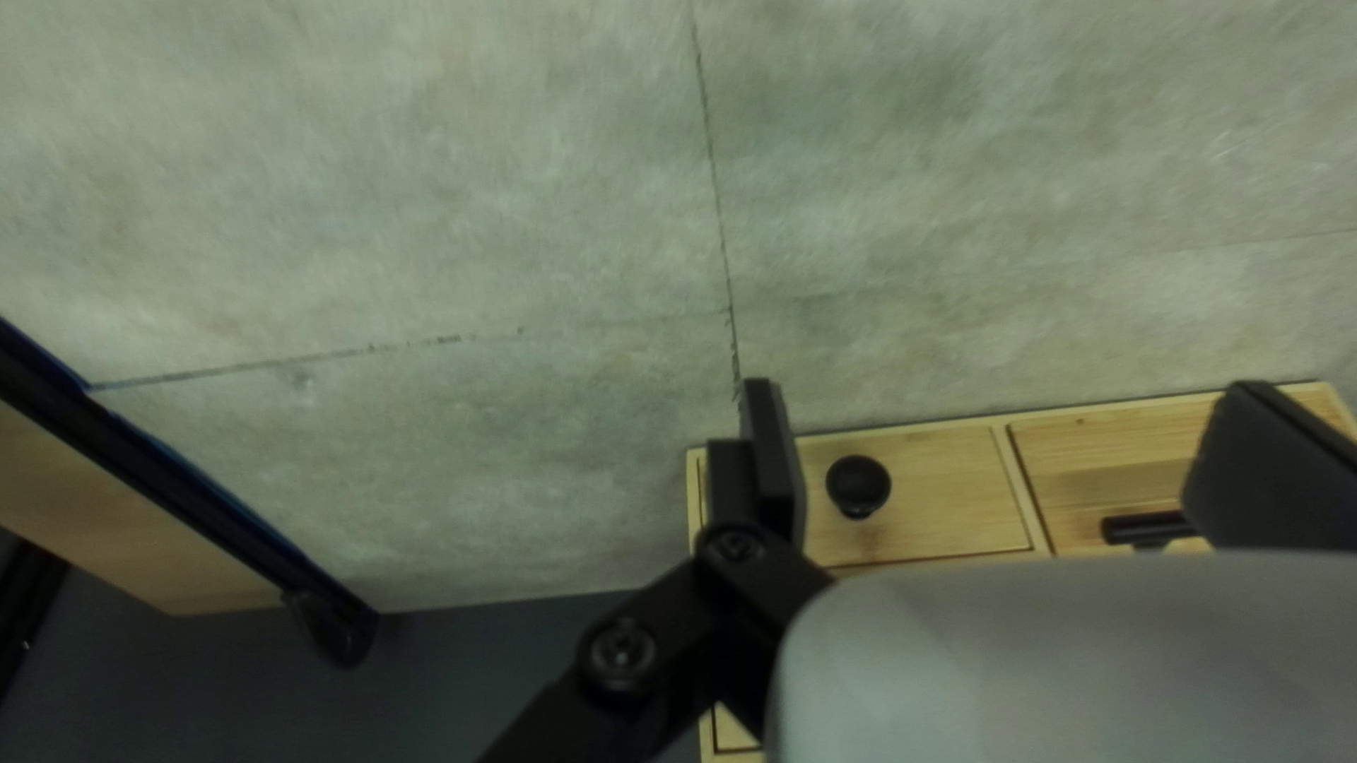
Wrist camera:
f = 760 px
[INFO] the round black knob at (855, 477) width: 3 centimeters
